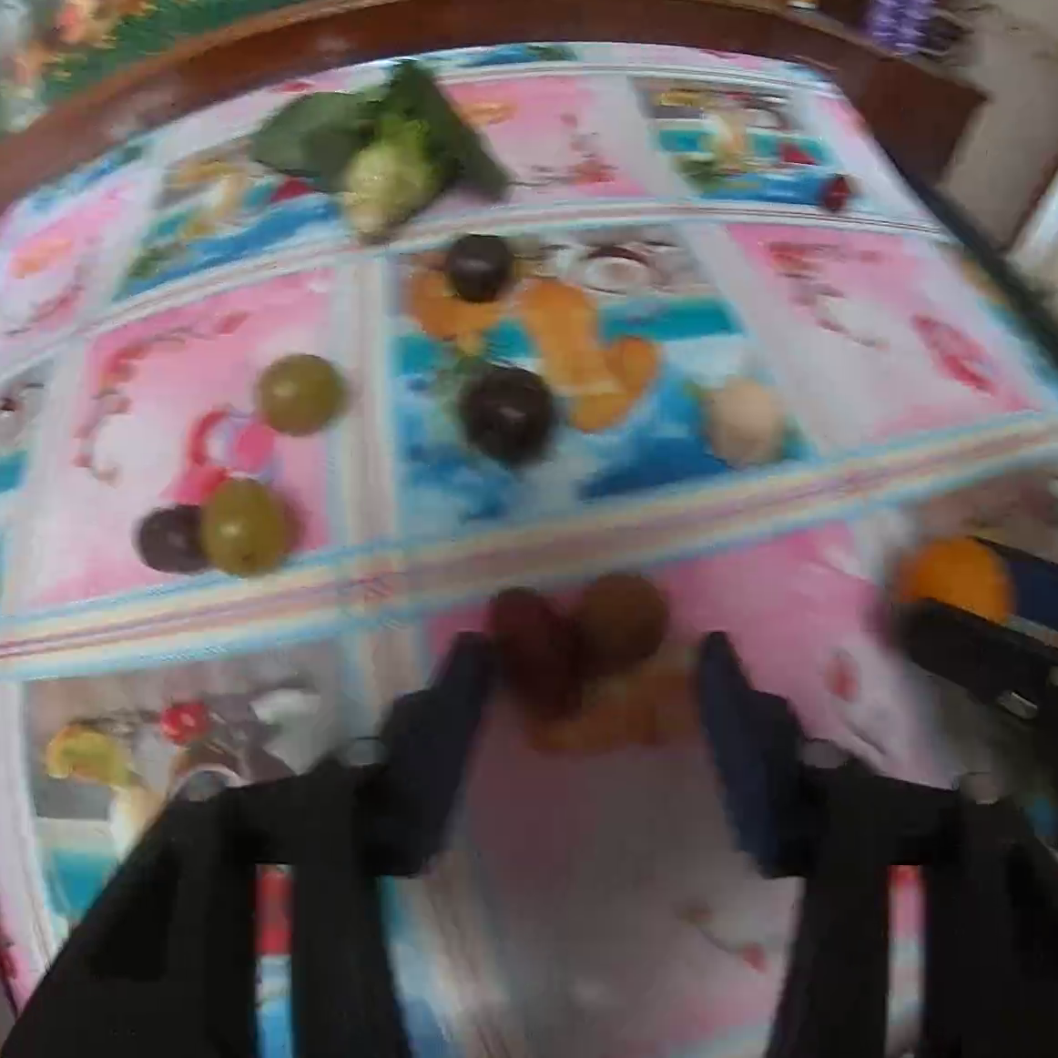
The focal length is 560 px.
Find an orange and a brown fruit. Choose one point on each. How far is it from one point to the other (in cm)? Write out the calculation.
Orange: pixel (959, 571), depth ≈ 11.8 cm
Brown fruit: pixel (620, 615), depth ≈ 12.0 cm
Offset in the image plane ≈ 8.7 cm
Depth offset = 12.0 - 11.8 = 0.2 cm
Total distance = √(offset in the image plane² + depth offset²) = √(8.7² + 0.2²) = 8.7 cm
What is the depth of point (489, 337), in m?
0.177
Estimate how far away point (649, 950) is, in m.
0.097
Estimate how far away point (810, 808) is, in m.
0.069
